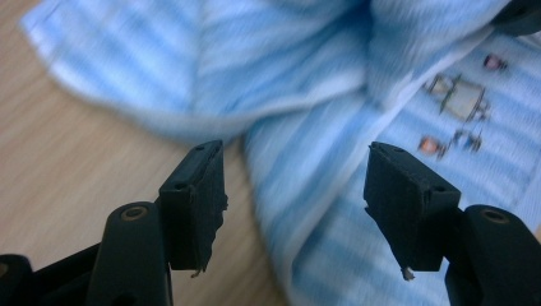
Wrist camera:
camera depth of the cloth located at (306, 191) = 128 mm
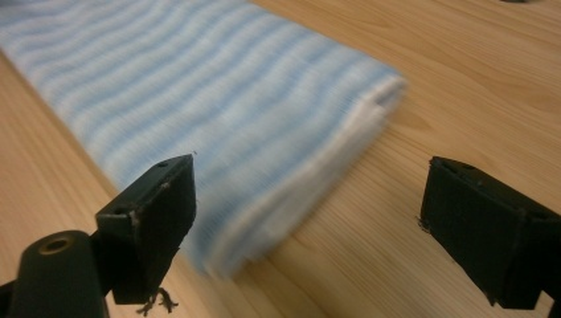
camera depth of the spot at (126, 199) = 69 mm
